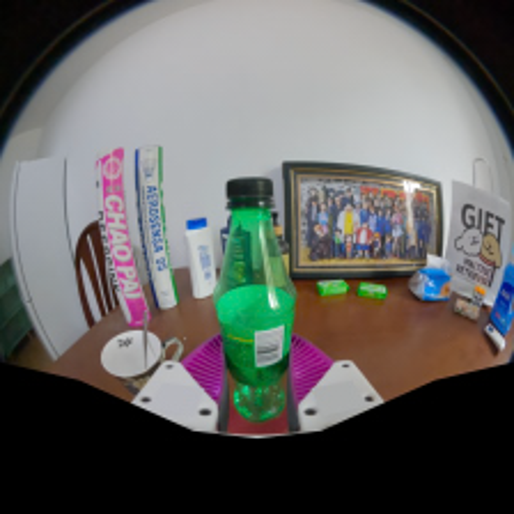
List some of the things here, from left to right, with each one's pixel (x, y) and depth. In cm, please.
1. white mug: [122, 356], 21.3 cm
2. white bottle: [200, 239], 47.7 cm
3. green candy packet: [326, 287], 49.9 cm
4. framed group photo: [343, 221], 55.9 cm
5. green candy packet: [370, 290], 45.8 cm

